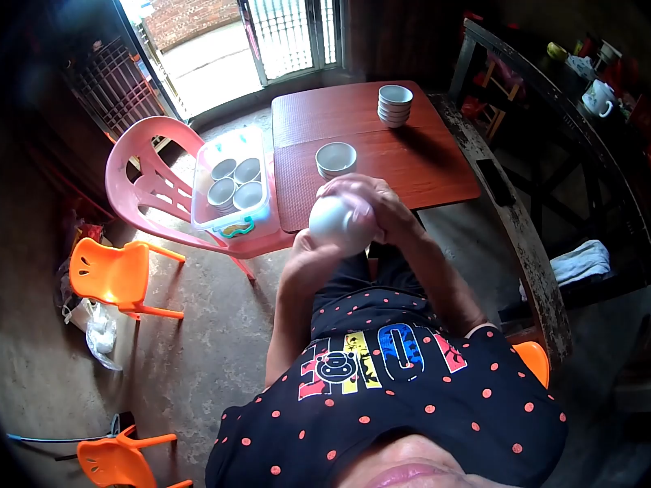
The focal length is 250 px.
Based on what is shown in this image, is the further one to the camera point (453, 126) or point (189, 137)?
point (453, 126)

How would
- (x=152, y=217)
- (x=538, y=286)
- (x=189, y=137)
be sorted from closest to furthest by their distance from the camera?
(x=538, y=286) → (x=189, y=137) → (x=152, y=217)

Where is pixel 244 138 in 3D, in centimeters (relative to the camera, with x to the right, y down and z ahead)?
(-27.2, -34.6, 74.7)

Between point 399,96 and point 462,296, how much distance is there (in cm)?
59.1

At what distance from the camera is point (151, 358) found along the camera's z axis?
1.02 metres

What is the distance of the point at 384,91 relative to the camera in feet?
2.02

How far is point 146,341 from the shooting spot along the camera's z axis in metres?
1.07

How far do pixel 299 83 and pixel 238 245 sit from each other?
1.35 m

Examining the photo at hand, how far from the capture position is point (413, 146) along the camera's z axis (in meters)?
0.68

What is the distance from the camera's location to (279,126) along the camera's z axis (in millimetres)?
775

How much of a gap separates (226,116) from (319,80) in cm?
71.6

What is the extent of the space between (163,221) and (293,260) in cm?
142.8

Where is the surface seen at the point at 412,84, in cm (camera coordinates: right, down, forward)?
(33.8, -63.3, 79.9)

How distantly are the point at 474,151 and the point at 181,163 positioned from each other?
176.5 cm

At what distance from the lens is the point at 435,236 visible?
117.8 cm

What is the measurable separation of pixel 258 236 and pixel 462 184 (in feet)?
2.10

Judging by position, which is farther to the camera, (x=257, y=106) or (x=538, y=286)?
(x=257, y=106)

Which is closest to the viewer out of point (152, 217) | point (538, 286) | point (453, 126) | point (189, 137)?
point (538, 286)

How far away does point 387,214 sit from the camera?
1.038ft

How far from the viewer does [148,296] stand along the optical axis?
3.894ft

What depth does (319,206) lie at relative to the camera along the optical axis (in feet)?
1.12

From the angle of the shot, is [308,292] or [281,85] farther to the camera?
[281,85]

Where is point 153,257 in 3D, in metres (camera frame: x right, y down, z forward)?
(-1.052, 0.083, 1.268)
